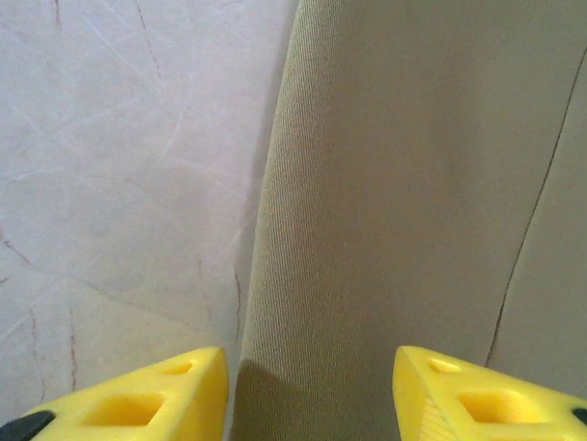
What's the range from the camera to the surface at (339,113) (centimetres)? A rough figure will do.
11 centimetres
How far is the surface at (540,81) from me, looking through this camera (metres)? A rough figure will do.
0.13 metres
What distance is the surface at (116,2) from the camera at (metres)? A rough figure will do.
0.09 metres
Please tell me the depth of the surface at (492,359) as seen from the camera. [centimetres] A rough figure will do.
13 centimetres
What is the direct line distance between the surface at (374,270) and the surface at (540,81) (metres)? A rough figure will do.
0.09 metres
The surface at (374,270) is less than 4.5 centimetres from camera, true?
no
